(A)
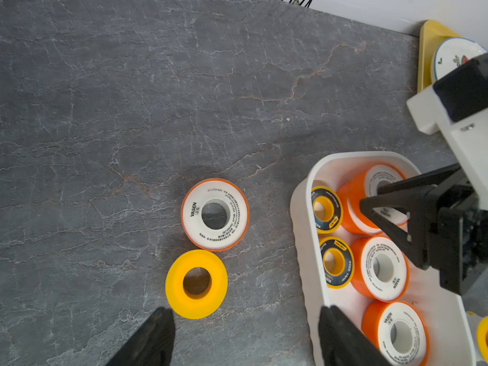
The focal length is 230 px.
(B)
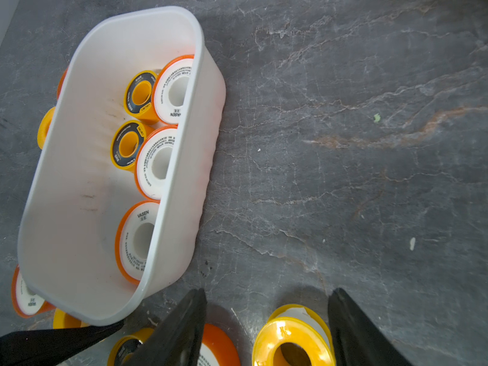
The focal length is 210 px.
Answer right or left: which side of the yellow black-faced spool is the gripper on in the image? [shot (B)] Right
